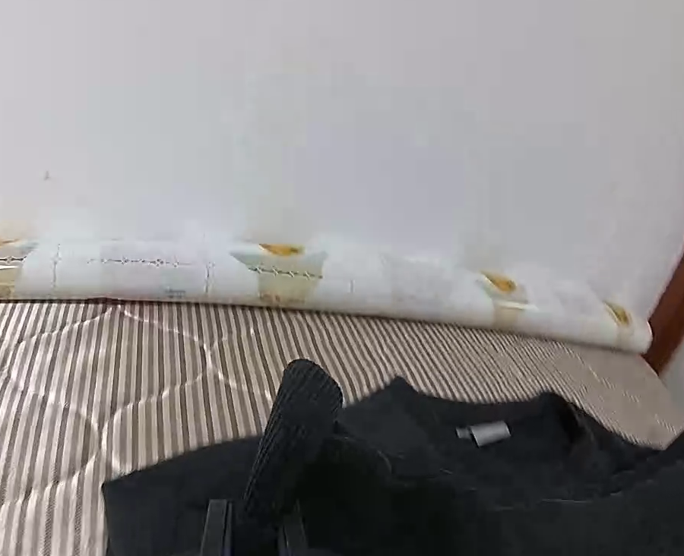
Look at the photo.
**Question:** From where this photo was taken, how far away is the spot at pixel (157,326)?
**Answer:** 34.0 cm.

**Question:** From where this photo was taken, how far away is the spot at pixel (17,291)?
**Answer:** 30.4 cm.

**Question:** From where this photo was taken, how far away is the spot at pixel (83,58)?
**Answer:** 29.3 cm.

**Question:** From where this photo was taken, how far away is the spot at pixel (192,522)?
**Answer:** 17.6 cm.

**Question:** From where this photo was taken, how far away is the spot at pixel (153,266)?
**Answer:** 34.2 cm.

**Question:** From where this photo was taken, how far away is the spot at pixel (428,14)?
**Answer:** 36.0 cm.

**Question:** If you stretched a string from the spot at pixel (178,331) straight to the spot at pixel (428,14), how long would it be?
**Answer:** 34.6 cm.

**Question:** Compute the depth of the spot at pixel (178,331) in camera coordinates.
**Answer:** 34.3 cm.

